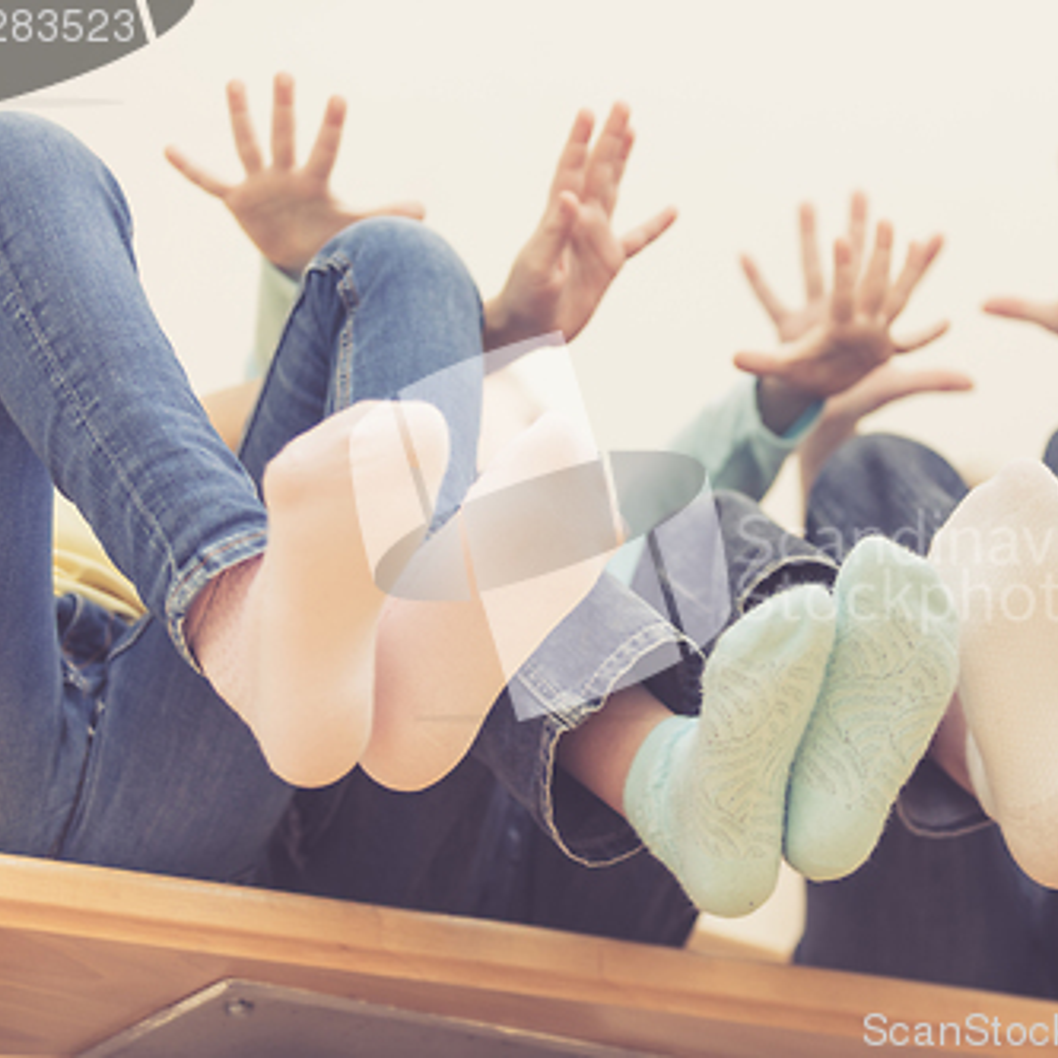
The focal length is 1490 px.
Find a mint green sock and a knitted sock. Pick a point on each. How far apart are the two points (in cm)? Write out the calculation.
Mint green sock: at (872, 706), depth ~ 73.9 cm
Knitted sock: at (1027, 675), depth ~ 80.8 cm
Gap in the image plane ~ 9.1 cm
Depth gap = 80.8 - 73.9 = 6.9 cm
Total distance = sqrt(gap in the image plane**2 + depth gap**2) = sqrt(9.1**2 + 6.9**2) = 11.4 cm
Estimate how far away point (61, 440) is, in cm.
74.2
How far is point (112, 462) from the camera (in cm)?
72.2
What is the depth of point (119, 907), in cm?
80.4
